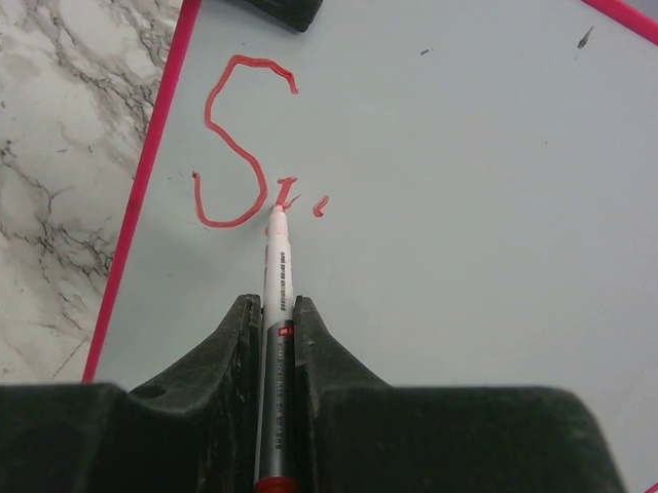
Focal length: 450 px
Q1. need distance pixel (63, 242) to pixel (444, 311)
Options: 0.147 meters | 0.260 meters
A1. 0.260 meters

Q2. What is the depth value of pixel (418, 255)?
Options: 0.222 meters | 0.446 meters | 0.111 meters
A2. 0.222 meters

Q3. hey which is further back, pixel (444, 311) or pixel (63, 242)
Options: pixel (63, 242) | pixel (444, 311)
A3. pixel (63, 242)

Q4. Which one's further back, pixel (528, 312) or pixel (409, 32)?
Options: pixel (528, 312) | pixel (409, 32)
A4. pixel (528, 312)

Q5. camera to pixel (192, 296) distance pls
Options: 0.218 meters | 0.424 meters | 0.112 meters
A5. 0.218 meters

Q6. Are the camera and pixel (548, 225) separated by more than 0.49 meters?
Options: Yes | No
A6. No

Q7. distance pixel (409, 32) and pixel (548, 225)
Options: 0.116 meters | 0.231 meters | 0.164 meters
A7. 0.116 meters

